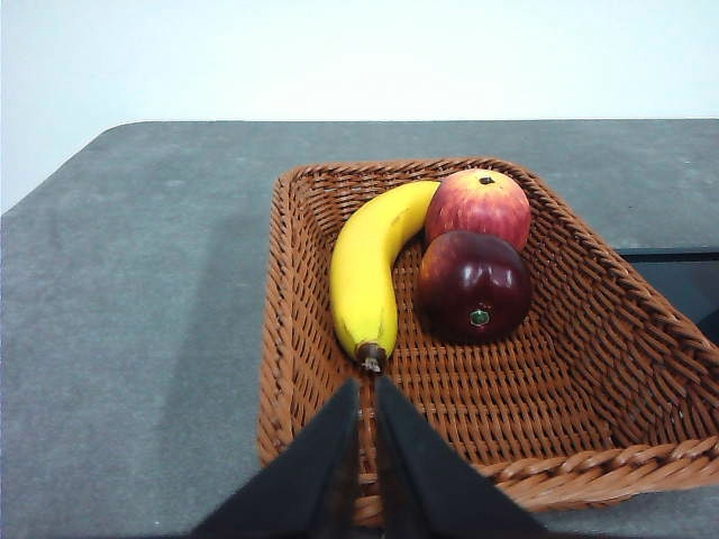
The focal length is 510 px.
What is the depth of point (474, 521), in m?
0.07
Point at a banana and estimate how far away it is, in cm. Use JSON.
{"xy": [364, 270], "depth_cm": 29.1}
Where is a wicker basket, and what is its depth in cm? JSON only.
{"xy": [293, 337], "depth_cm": 23.8}
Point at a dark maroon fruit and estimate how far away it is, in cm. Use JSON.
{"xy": [473, 283], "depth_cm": 27.2}
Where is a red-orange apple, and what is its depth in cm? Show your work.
Pixel: (478, 206)
Edge pixels: (430, 204), (531, 211)
Size in pixels = sqrt((531 - 430)^2 + (211 - 204)^2) = 101 px
True size ≈ 6.5 cm
Depth = focal length * true size / size in pixels = 510 * 6.5 / 101 = 32.8 cm
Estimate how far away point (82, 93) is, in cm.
66.4
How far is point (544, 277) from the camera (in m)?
0.33
